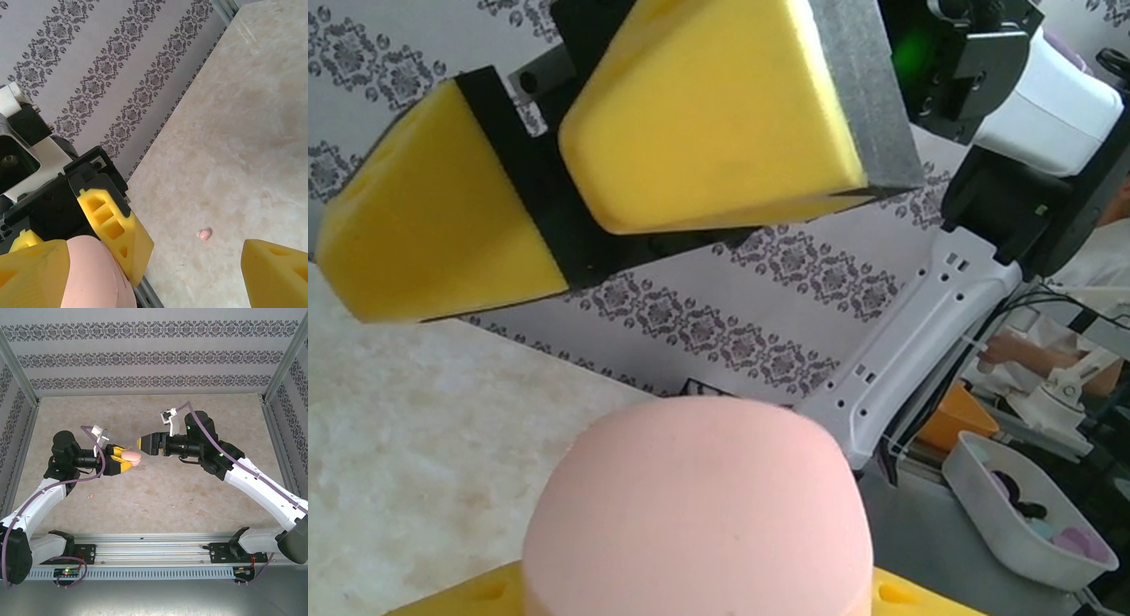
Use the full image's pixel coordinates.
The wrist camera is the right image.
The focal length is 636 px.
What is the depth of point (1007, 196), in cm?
44.3
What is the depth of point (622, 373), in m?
0.837
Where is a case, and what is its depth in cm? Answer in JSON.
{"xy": [695, 576], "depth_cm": 6.5}
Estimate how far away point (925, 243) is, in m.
0.769
